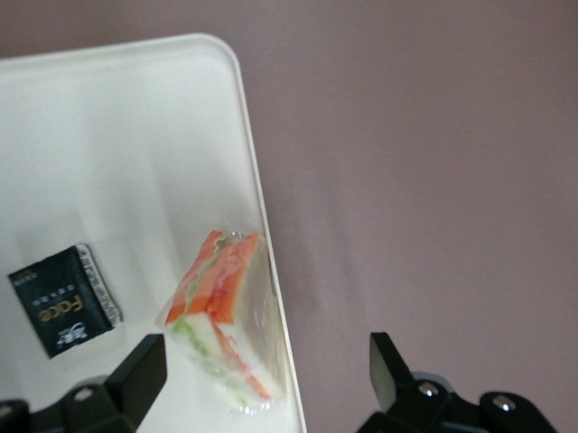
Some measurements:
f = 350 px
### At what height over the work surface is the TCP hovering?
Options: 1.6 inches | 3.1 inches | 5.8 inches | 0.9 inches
5.8 inches

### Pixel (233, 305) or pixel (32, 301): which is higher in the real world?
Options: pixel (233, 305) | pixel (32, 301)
pixel (233, 305)

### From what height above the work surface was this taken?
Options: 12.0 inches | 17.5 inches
12.0 inches

